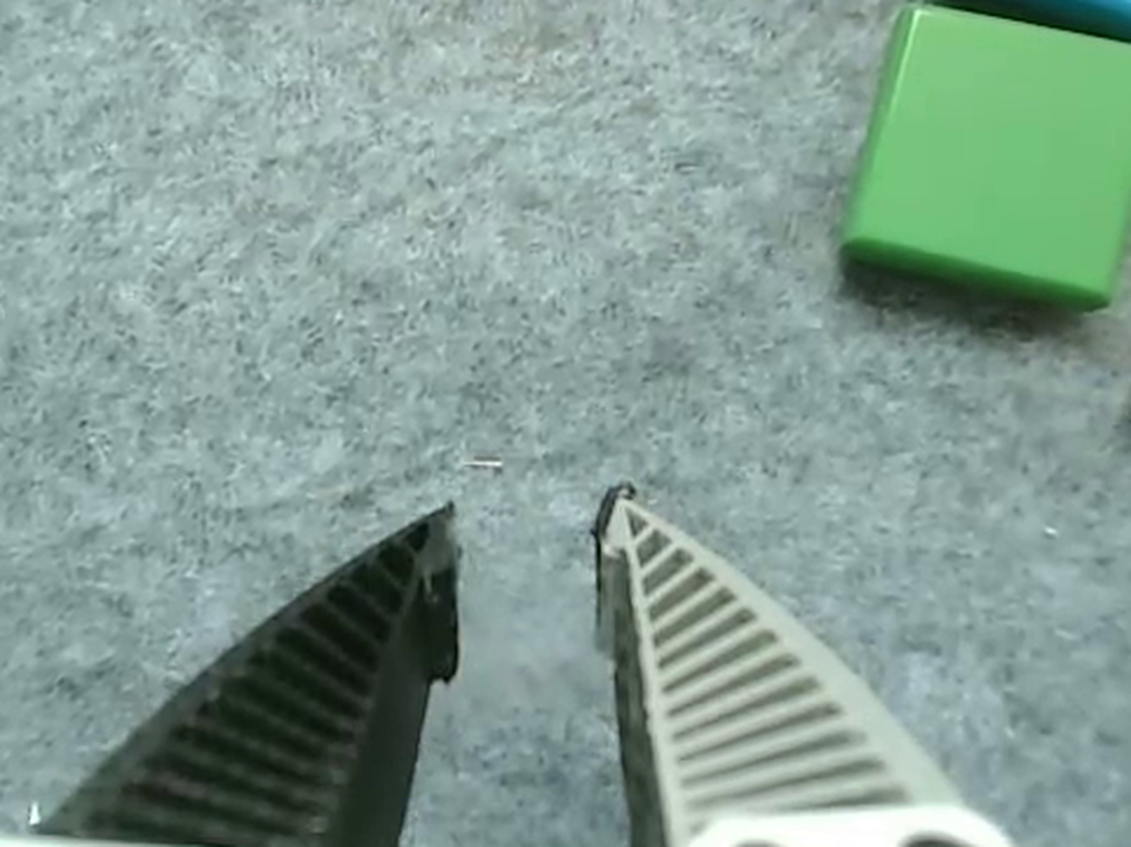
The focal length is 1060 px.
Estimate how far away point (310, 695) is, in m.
0.099
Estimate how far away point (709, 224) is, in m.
0.156
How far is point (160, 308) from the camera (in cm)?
16.6
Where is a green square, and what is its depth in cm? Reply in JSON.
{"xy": [1005, 160], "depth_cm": 14.1}
